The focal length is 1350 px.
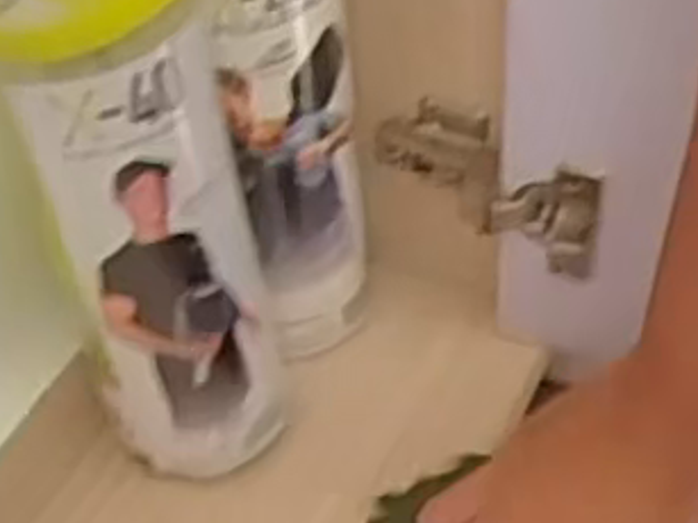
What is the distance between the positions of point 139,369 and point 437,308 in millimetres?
172

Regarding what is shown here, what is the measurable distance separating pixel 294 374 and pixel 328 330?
25mm

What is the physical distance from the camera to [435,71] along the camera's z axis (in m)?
0.583

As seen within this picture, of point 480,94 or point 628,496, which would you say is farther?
point 480,94

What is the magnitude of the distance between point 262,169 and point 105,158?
10.9cm

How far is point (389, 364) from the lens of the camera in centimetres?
61.1

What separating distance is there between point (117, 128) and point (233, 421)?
15.3 cm

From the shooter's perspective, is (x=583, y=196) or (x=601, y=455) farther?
(x=583, y=196)

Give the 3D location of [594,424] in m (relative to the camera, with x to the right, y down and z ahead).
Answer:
(0.080, 0.053, 0.435)

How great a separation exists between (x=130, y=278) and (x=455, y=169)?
0.162m

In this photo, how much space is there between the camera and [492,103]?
590 mm

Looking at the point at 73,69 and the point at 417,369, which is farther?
the point at 417,369

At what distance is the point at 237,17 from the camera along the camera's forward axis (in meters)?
0.490

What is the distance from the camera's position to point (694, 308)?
408 millimetres

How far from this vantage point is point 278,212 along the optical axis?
1.832 feet

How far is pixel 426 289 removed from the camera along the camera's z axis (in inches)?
25.31

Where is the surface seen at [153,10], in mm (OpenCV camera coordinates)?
(-60, -78, 417)

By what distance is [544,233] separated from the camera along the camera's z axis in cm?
56.8

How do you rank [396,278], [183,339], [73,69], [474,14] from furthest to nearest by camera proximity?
[396,278]
[474,14]
[183,339]
[73,69]

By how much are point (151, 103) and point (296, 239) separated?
0.474ft

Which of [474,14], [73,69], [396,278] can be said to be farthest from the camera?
[396,278]

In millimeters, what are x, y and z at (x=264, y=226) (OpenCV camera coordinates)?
(-35, -15, 560)

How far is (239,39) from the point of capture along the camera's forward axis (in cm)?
49.6
